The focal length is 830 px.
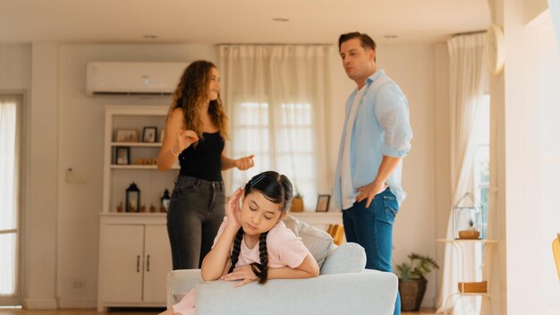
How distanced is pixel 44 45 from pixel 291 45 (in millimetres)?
2301

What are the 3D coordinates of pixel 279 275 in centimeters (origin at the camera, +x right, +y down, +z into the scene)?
(0, 38, 267)

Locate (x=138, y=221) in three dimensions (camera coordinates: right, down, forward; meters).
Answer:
(-1.25, 0.57, 7.33)

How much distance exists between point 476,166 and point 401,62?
122 centimetres

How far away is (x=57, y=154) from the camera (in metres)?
7.75

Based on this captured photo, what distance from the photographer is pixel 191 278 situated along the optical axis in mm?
3209

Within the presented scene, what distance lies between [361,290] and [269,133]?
16.7 feet

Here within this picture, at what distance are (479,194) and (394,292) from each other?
4.95 metres

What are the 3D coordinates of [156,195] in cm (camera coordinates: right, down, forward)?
(-115, 35, 770)

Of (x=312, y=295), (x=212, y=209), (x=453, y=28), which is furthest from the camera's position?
(x=453, y=28)

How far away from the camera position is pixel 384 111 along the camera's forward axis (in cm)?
369

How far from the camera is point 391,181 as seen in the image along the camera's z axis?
12.1ft

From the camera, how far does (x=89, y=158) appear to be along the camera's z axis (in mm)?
7785

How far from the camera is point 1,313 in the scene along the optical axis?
722 centimetres

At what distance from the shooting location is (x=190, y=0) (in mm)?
6137

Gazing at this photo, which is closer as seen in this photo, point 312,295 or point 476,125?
point 312,295

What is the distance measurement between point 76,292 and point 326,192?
2.52m

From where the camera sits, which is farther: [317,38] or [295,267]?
[317,38]

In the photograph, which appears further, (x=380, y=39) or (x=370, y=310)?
(x=380, y=39)

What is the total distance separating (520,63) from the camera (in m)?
5.38

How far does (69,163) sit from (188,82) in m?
3.96

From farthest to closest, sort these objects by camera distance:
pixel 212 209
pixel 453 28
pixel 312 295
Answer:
pixel 453 28, pixel 212 209, pixel 312 295

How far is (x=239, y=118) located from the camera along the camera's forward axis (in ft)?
25.2
